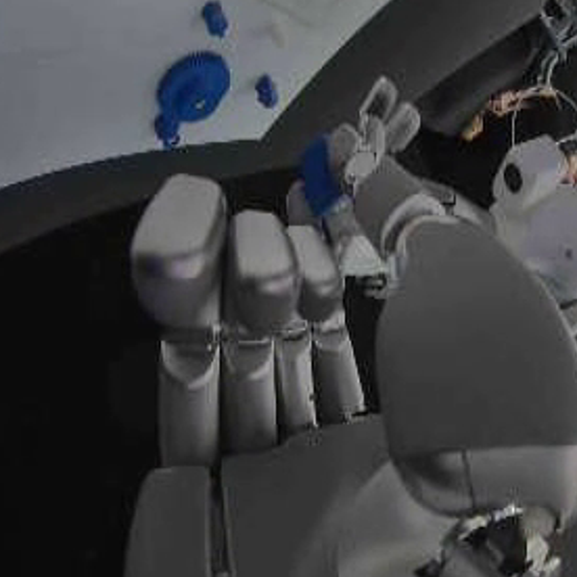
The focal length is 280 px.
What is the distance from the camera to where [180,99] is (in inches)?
7.78

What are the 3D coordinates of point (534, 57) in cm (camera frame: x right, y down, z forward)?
(102.7, -81.8, 72.8)

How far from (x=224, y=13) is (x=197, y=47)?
0.096 feet

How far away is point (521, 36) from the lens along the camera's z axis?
71.5 cm

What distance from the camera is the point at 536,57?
0.723 metres

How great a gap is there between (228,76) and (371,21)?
0.166 m

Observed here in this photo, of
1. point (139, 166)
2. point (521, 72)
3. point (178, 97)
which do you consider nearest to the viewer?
point (178, 97)

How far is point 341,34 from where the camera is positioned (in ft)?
0.772

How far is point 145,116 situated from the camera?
210 mm

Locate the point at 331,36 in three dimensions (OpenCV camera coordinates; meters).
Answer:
(0.032, -0.200, 0.233)

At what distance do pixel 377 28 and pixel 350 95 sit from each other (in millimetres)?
141

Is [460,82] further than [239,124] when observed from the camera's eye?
Yes

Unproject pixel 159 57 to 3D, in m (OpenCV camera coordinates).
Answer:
(-0.098, -0.124, 0.166)

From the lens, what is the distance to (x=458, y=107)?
107.9 cm

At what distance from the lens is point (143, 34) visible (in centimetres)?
14.2

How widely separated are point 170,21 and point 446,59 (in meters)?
0.502

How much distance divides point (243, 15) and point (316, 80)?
170mm

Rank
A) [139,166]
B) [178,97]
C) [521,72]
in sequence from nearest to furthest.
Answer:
[178,97], [139,166], [521,72]

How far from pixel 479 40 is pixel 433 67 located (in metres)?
0.109

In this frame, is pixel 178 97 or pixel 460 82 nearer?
pixel 178 97

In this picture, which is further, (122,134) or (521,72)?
(521,72)

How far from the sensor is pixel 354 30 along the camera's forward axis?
0.770 feet

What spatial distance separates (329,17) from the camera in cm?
20.0
